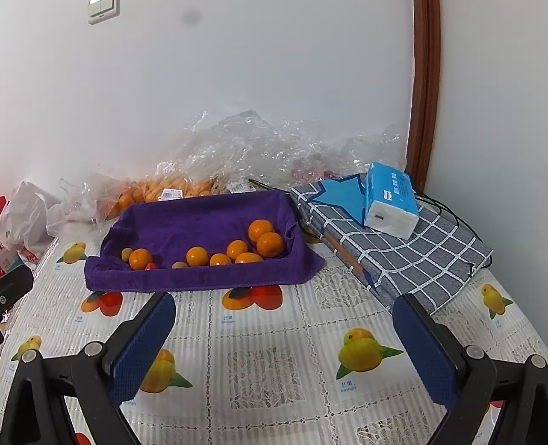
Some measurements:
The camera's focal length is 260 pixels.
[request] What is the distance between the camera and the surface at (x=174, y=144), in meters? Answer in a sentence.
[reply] The surface at (x=174, y=144) appears at a camera distance of 0.594 meters.
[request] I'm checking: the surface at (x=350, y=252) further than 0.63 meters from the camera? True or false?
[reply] false
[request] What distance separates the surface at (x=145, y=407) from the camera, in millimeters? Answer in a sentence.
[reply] In camera coordinates, the surface at (x=145, y=407) has a depth of 213 millimeters.
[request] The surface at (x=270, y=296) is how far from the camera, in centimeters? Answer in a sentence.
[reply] Measured from the camera, the surface at (x=270, y=296) is 35.6 centimeters away.
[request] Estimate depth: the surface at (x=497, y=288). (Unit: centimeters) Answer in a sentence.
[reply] In camera coordinates, the surface at (x=497, y=288) has a depth of 31.0 centimeters.
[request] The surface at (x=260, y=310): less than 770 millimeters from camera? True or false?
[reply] true
